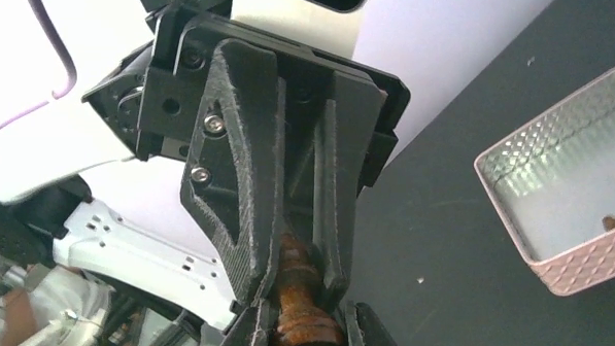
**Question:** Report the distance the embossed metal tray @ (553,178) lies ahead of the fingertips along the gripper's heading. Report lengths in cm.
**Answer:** About 31.8 cm along the axis.

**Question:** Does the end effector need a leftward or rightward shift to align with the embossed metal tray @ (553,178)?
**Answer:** Right, no doubt.

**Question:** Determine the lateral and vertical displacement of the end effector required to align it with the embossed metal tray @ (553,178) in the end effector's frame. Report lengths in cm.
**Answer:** The gripper should go 26.6 cm right and 10.7 cm down.

